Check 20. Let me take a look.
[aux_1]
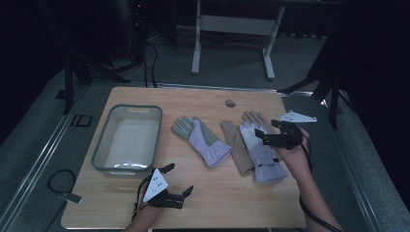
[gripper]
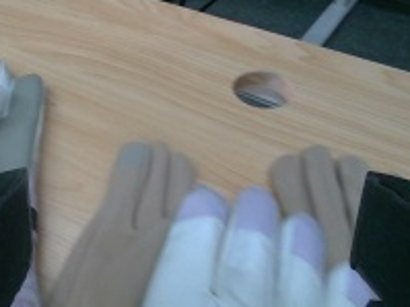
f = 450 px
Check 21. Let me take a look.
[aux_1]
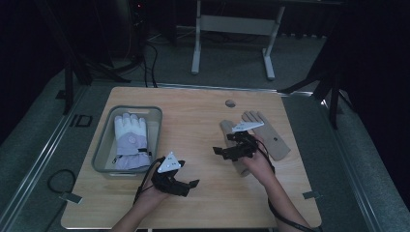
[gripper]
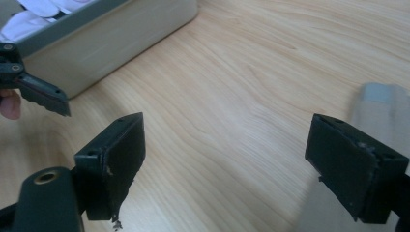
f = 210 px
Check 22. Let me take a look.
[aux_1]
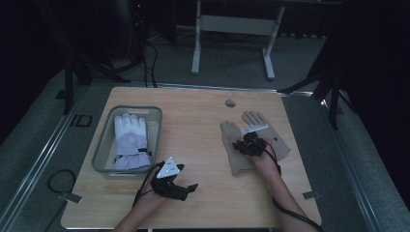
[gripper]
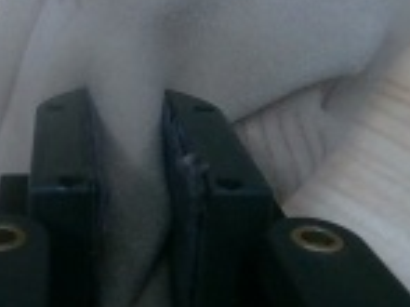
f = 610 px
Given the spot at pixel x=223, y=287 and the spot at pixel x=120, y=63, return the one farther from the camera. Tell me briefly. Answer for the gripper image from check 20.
the spot at pixel x=120, y=63
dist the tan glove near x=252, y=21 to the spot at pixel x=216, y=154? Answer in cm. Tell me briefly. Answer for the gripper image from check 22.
3.8 cm
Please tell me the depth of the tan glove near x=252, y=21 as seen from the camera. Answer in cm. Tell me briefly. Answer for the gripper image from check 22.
Depth: 11.3 cm.
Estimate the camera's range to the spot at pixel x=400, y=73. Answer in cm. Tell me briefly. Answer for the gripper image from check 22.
I'd estimate 12.2 cm.
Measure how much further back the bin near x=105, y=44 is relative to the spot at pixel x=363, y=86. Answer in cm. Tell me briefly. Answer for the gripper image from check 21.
The gap is 6.1 cm.
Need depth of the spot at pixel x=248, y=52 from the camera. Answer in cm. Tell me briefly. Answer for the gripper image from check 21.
About 26.4 cm from the camera.
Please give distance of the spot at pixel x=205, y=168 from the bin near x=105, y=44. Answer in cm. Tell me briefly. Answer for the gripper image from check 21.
I get 19.2 cm.
